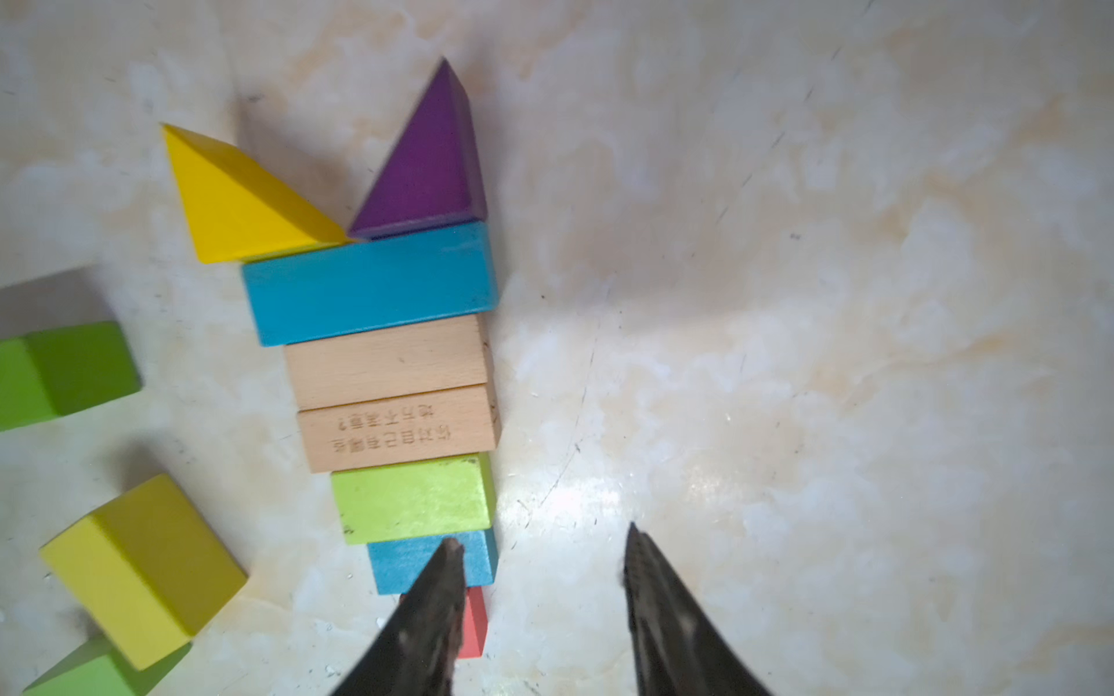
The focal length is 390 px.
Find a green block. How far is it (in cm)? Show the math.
Pixel: (435, 496)
Edge pixels: (338, 510), (493, 490)
Size in the image = √((493 - 338)² + (510 - 490)²) = 156 px
Physical size ≈ 6.3 cm
Depth = focal length · physical size / size in the image = 390 · 6.3 / 156 = 15.8 cm
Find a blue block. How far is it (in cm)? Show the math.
Pixel: (423, 276)
Edge pixels: (252, 307), (492, 264)
Size in the image = √((492 - 252)² + (307 - 264)²) = 244 px
Physical size ≈ 9.1 cm
Depth = focal length · physical size / size in the image = 390 · 9.1 / 244 = 14.5 cm
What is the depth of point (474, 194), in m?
0.126
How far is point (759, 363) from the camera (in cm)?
15.2
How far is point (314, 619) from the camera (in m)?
0.184
